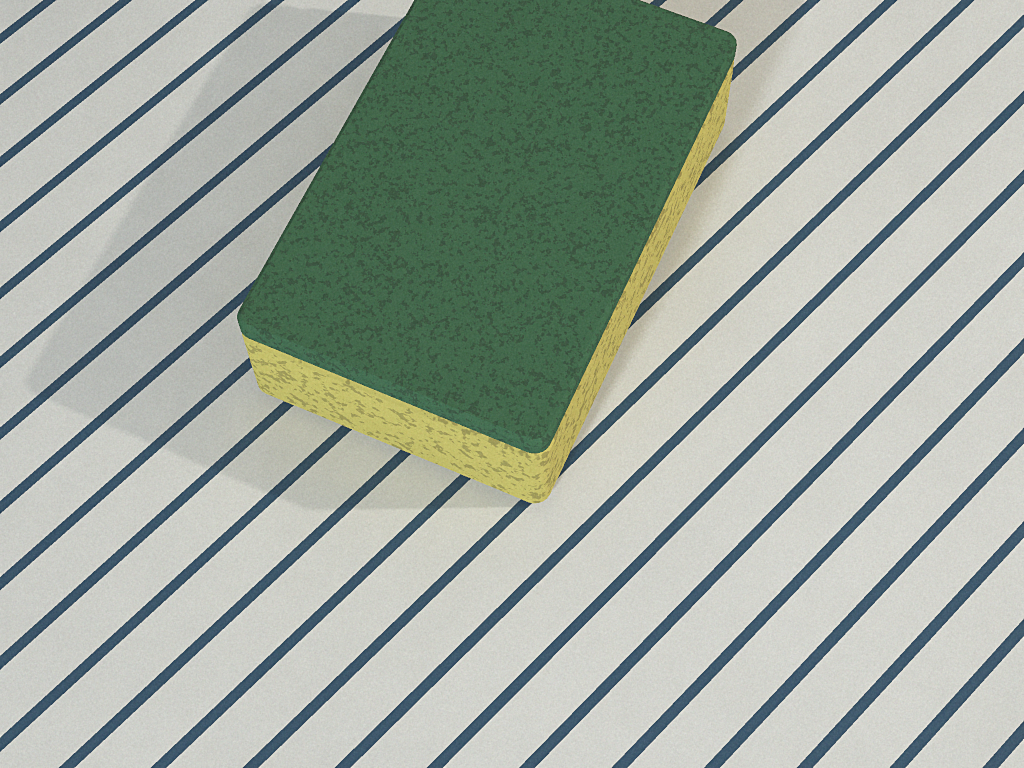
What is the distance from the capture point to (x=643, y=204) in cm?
41.1

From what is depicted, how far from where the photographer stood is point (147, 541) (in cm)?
41.8

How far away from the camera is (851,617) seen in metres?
0.41

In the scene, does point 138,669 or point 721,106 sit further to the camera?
point 721,106

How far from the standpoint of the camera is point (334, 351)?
39.8 cm

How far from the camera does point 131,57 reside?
1.542 ft

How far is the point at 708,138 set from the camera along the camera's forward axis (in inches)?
17.36

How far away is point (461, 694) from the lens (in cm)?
40.3

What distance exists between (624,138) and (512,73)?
0.03 m

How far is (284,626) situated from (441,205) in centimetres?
9.4

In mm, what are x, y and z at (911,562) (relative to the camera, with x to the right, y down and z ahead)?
(85, 38, 414)

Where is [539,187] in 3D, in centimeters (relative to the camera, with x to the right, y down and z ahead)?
(0.6, -4.2, 41.3)

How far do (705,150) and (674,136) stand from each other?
2.7 centimetres

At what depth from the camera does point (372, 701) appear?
15.85 inches

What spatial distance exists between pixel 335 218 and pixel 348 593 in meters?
0.08

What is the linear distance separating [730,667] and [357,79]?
0.17m

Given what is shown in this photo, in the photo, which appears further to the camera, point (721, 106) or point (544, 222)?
point (721, 106)

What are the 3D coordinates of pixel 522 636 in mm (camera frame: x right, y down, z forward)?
(2, 53, 408)

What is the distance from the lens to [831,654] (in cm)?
40.5
